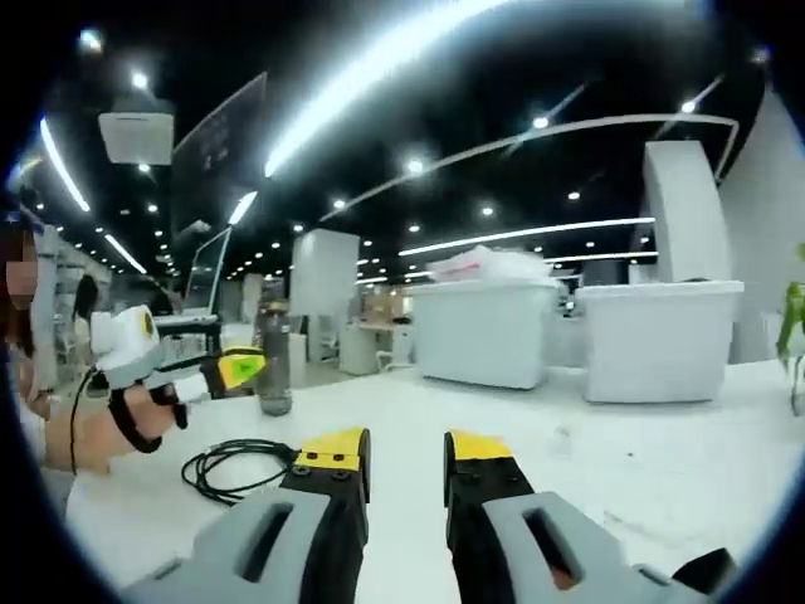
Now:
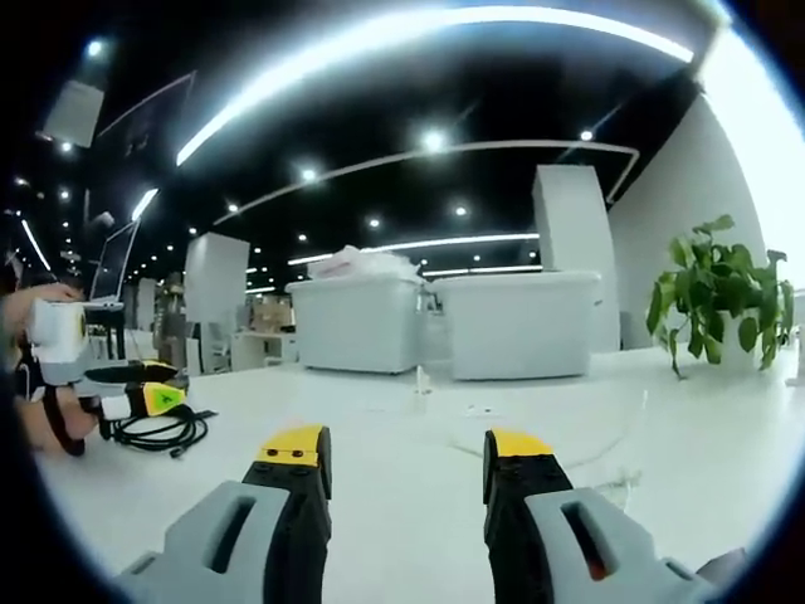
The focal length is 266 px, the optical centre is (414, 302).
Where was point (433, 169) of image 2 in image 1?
[541, 153]
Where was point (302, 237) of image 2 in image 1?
[413, 228]
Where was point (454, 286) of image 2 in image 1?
[598, 297]
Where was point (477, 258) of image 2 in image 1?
[590, 244]
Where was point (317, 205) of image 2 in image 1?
[427, 196]
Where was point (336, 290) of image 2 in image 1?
[463, 294]
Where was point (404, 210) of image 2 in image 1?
[515, 197]
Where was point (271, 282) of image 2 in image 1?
[382, 272]
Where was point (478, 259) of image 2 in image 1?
[591, 246]
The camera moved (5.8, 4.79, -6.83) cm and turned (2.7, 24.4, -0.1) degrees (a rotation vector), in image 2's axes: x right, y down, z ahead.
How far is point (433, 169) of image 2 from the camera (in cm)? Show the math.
Same point in image 1: (541, 153)
Lens distortion: too large to triangulate
Depth by eye ~ 319.9 cm
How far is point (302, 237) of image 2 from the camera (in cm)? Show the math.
Same point in image 1: (413, 228)
Lens distortion: too large to triangulate
Depth by eye ~ 506.2 cm
